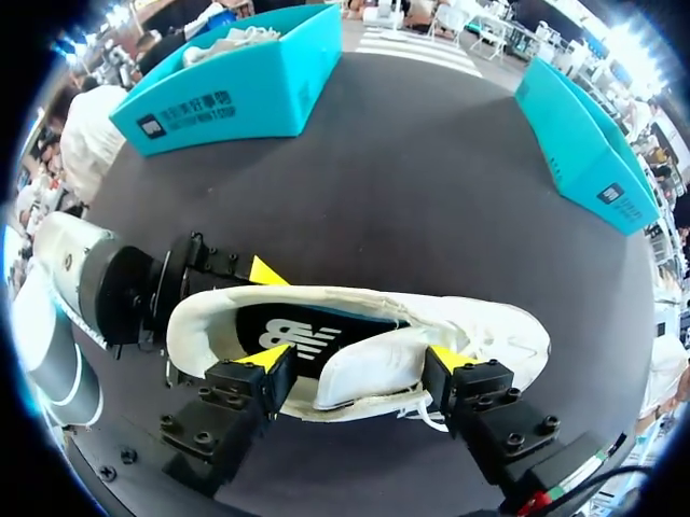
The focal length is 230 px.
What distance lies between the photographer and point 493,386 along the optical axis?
0.07m

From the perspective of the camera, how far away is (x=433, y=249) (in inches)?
8.67

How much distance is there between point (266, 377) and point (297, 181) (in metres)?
0.21

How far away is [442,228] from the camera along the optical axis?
0.745 ft

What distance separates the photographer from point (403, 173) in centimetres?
24.4

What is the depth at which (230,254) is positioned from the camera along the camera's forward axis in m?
0.16

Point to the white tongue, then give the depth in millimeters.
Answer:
(367, 372), 102 millimeters

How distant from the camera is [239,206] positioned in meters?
0.23

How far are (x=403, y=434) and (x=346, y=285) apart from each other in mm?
158

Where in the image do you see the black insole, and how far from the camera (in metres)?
(291, 334), 0.156 metres

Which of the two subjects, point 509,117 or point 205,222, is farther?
point 509,117

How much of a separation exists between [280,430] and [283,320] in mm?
123

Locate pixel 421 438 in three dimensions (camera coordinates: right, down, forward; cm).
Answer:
(6.0, 17.2, 16.9)

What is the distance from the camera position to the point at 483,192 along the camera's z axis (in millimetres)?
243

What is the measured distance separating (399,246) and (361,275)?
0.05 m

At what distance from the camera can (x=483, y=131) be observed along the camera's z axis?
27.5 centimetres

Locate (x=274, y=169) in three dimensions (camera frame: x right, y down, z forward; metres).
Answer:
(-0.103, -0.114, 0.241)

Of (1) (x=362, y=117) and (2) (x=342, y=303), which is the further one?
(1) (x=362, y=117)

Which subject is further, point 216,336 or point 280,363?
point 216,336
